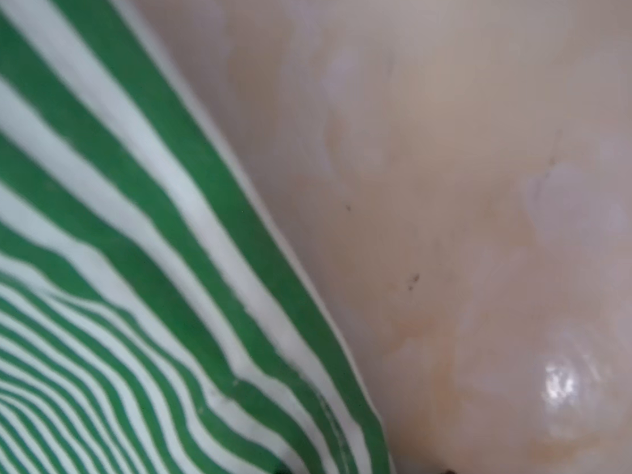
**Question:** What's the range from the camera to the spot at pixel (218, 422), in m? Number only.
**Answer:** 0.099

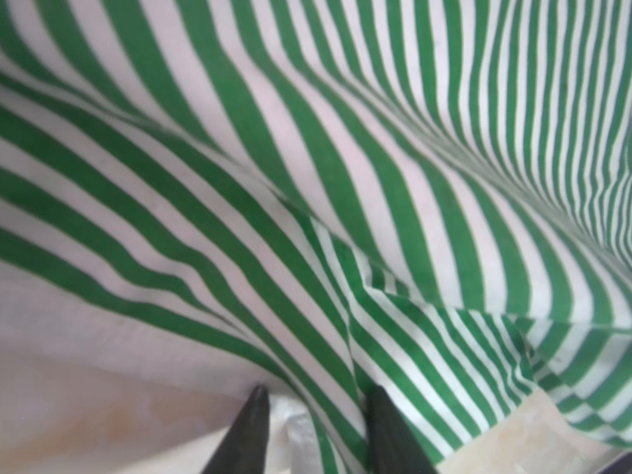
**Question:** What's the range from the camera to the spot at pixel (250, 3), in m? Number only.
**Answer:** 0.064

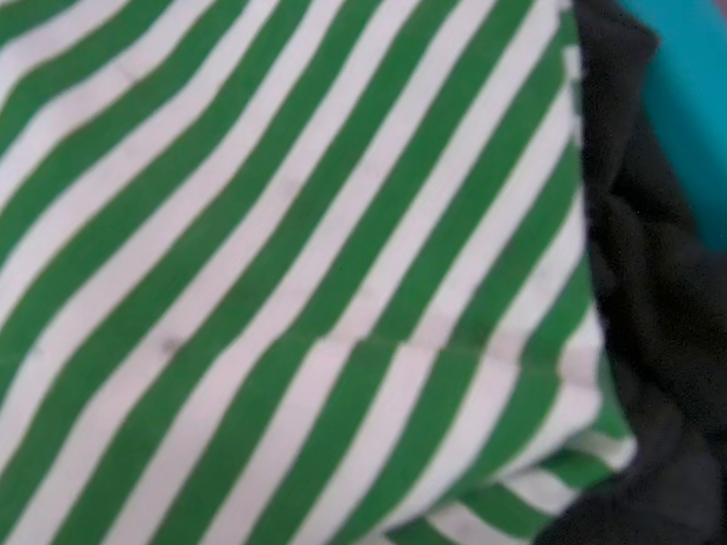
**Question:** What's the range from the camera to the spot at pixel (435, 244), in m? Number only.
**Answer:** 0.077

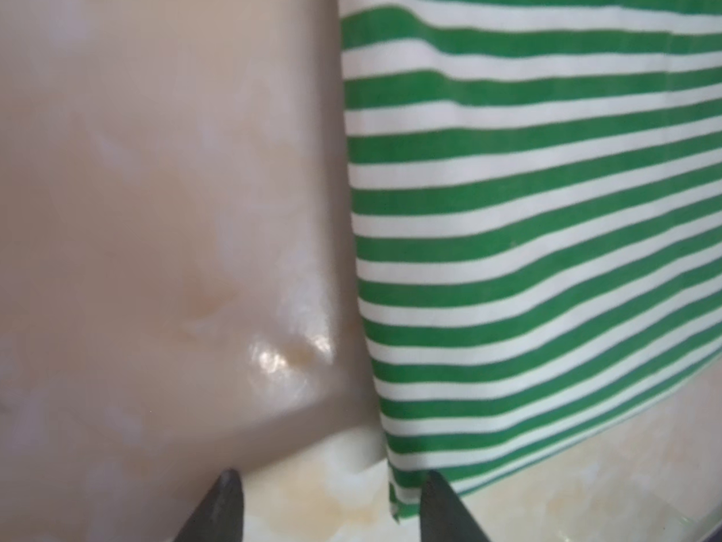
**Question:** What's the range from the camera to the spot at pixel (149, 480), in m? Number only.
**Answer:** 0.083

